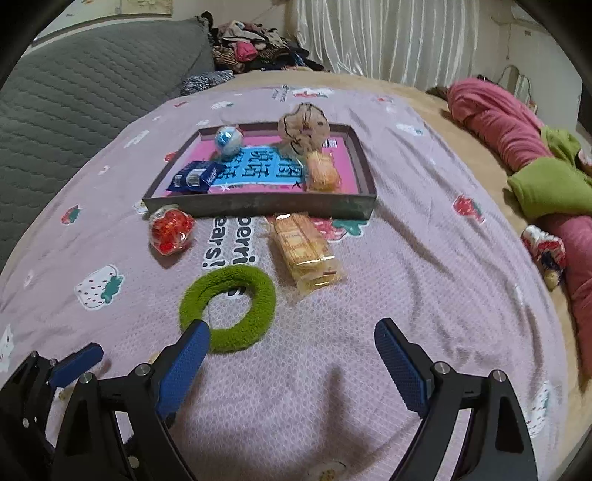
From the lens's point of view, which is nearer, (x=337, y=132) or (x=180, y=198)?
(x=180, y=198)

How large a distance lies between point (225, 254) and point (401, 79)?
2813mm

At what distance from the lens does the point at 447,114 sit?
0.693 m

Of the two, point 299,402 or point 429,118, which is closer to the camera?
point 299,402

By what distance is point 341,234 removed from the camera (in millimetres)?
245

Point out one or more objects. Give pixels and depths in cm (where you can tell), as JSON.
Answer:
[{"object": "wrapped biscuit", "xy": [323, 170], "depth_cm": 27.2}, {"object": "blue-and-white ball", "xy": [228, 139], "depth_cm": 31.5}, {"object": "fuzzy green ring", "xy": [228, 307]}, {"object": "shallow tray", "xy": [259, 205], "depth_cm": 25.8}, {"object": "red wrapped sweet", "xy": [171, 229], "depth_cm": 20.6}, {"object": "beige mesh pouch", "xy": [304, 129]}]

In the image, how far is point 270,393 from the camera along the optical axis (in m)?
0.140

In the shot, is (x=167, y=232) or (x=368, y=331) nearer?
(x=368, y=331)

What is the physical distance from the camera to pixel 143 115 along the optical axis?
2.223ft

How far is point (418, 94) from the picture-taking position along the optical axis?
91.4cm

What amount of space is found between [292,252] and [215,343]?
0.309 ft

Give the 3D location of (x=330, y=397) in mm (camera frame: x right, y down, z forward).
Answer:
(26, 98, 138)

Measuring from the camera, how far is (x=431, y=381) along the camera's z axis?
6.3 cm

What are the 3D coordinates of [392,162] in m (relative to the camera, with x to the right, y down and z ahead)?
(0.169, -0.164, 0.338)

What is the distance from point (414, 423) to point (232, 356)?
0.498ft

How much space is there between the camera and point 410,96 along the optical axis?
823mm

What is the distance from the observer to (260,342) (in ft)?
0.540

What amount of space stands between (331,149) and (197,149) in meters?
0.254
